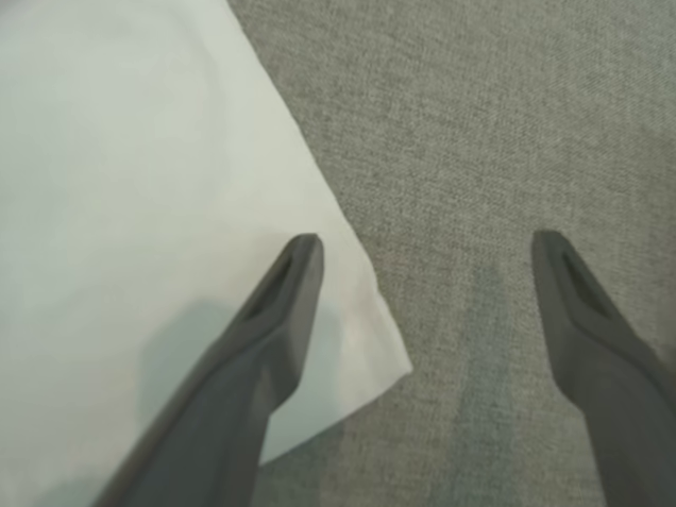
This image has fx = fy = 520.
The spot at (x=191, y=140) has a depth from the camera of 4.4 inches.
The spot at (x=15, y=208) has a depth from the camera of 4.2 inches.
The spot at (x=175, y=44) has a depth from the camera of 4.4 inches.
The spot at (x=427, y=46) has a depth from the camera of 5.2 inches.
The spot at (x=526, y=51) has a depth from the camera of 5.5 inches.
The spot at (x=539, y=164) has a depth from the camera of 5.3 inches.
